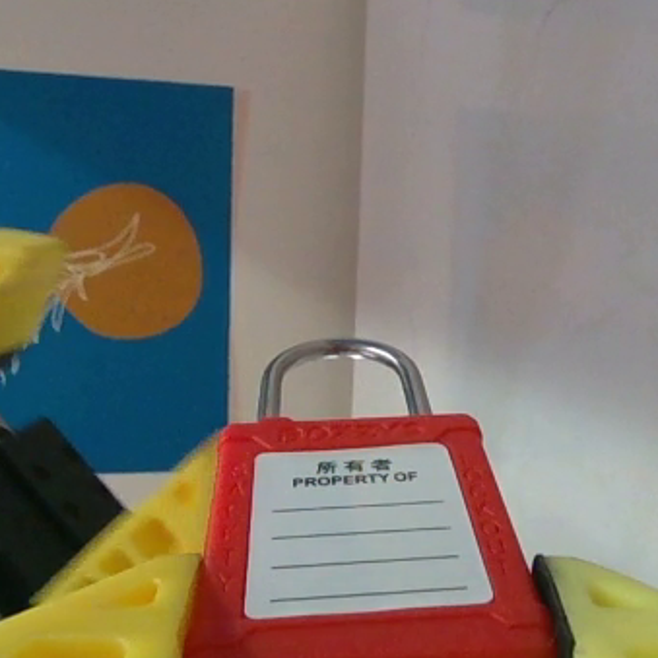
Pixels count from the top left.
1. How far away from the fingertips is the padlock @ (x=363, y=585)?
1.4 centimeters
